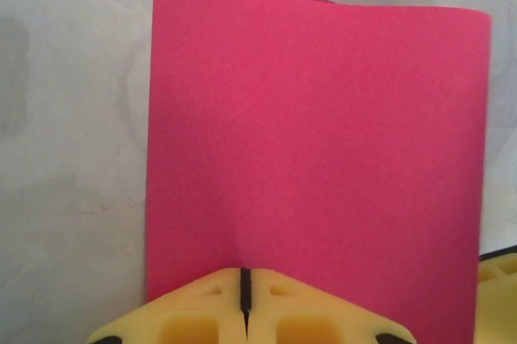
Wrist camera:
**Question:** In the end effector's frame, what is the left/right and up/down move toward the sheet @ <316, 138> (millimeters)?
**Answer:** Go 17 millimeters right and 28 millimeters up.

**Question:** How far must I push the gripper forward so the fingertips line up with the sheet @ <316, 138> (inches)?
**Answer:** Roughly 0.9 inches.

